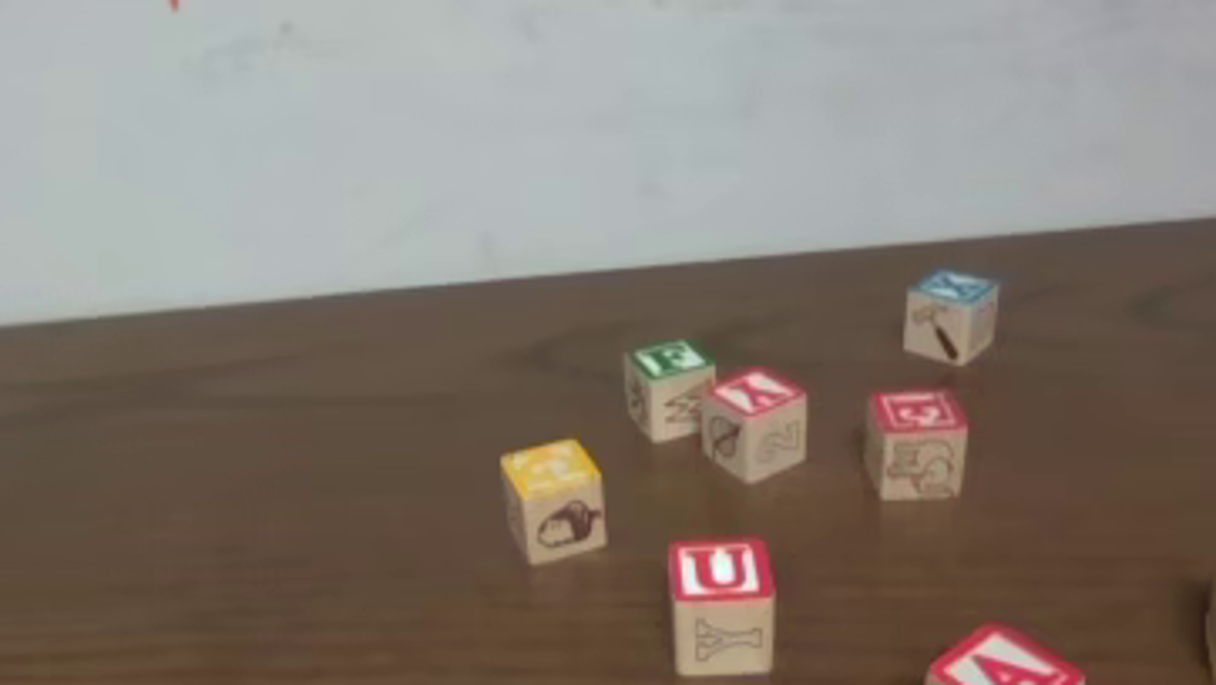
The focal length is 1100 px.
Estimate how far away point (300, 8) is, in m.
0.548
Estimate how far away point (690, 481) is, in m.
0.432
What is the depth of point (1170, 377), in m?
0.458
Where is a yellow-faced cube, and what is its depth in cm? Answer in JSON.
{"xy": [552, 478], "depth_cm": 38.7}
